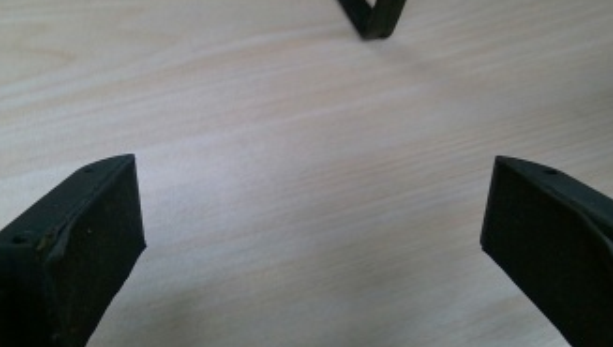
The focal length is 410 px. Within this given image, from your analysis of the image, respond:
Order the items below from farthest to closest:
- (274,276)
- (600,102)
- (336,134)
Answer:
(600,102) → (336,134) → (274,276)

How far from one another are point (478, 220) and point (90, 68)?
0.169 meters

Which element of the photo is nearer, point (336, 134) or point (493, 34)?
point (336, 134)

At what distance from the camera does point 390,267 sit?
0.462 ft

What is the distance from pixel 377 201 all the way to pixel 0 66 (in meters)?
0.165

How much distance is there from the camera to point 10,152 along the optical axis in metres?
0.142

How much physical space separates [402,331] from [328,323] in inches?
0.90

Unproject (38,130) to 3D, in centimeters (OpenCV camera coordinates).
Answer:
(-10.3, -1.6, 14.8)

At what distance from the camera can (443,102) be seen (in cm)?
18.3

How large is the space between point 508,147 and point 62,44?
7.84 inches

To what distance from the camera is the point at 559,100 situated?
0.637ft

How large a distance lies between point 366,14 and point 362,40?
16 mm

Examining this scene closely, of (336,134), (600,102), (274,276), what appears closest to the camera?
(274,276)

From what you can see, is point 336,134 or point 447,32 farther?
point 447,32

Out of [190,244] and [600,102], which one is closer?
[190,244]

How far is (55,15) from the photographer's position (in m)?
0.180

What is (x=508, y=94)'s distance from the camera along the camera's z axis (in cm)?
19.2

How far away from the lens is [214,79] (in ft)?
0.567

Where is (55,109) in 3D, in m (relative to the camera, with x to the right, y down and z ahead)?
(-0.100, -0.025, 0.154)

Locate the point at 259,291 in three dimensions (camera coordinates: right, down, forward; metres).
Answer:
(-0.015, 0.038, 0.130)

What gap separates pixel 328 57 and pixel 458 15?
3.17 inches

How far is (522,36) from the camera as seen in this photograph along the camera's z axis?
0.706 feet

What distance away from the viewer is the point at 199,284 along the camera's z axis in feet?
0.423
